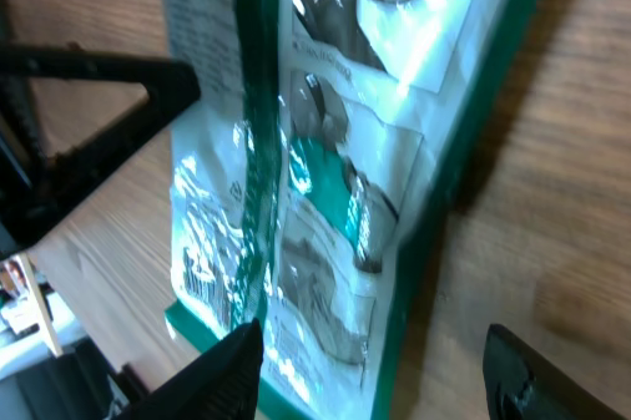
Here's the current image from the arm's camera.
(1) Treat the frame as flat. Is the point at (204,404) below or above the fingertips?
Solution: Below
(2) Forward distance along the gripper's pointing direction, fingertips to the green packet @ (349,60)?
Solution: 2.8 cm
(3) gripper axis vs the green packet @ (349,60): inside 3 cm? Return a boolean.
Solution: False
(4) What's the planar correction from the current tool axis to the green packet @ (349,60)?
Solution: Left 0.5 cm; up 6.0 cm
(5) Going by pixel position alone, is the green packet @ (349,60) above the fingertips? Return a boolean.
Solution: True
